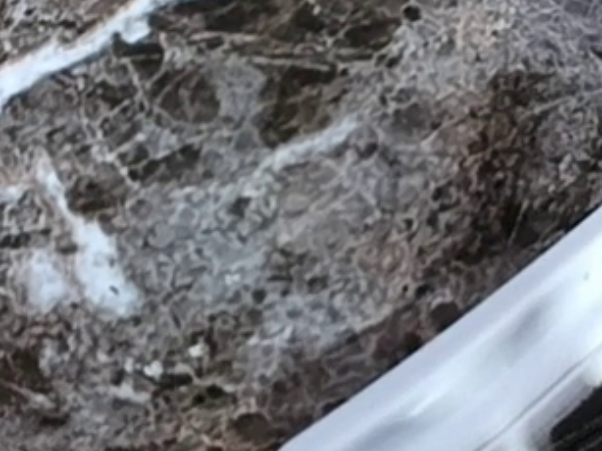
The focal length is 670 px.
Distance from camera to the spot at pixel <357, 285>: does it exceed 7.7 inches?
no
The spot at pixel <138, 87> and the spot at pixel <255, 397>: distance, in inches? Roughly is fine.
2 inches
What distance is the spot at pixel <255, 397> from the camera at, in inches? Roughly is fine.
4 inches
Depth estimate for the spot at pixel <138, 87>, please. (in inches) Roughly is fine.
4 inches
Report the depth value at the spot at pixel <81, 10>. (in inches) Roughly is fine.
4 inches
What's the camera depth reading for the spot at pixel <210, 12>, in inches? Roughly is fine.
4 inches
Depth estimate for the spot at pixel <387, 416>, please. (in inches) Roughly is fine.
4 inches
